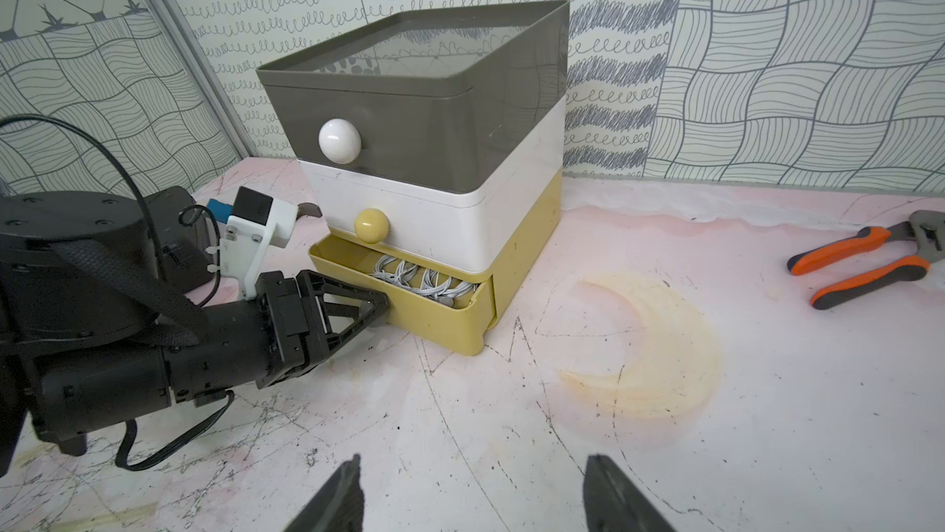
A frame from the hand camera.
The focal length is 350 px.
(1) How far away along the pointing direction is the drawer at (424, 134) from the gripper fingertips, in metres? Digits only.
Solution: 0.174
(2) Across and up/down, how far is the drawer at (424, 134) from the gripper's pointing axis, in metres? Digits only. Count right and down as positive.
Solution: [-0.032, -0.064]
